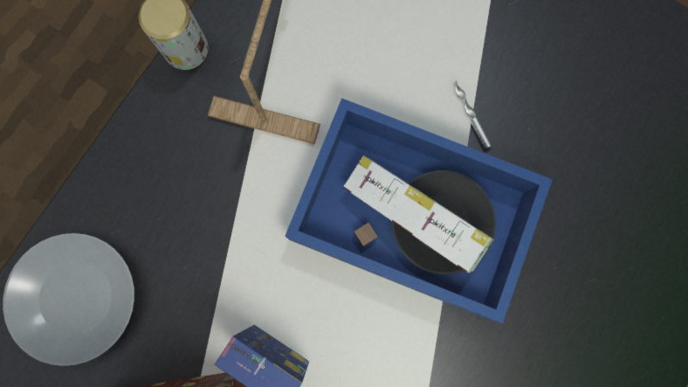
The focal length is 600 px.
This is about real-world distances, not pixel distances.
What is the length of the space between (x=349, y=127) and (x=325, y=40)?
0.14m

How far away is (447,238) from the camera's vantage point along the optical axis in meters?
0.77

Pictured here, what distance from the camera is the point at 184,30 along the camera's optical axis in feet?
2.56

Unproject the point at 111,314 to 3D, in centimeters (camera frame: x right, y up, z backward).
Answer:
(-31.9, -16.7, -83.5)

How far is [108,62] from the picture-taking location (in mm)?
1724

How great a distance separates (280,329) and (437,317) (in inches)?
8.64

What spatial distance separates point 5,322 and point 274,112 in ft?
1.51

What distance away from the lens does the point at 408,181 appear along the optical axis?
0.87 meters

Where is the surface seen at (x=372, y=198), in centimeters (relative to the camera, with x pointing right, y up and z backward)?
(3.8, -0.7, -81.1)

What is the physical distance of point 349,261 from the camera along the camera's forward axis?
0.78 meters

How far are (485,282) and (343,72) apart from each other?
367 millimetres

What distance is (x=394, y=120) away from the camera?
80.8 cm

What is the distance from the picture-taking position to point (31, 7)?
5.723 feet

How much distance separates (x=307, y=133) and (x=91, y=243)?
0.34 meters

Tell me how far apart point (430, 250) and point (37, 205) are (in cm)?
126.1

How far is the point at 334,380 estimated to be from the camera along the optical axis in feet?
2.73

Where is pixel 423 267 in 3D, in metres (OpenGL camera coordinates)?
(0.110, -0.101, -0.828)

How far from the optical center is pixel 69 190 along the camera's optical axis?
865 millimetres
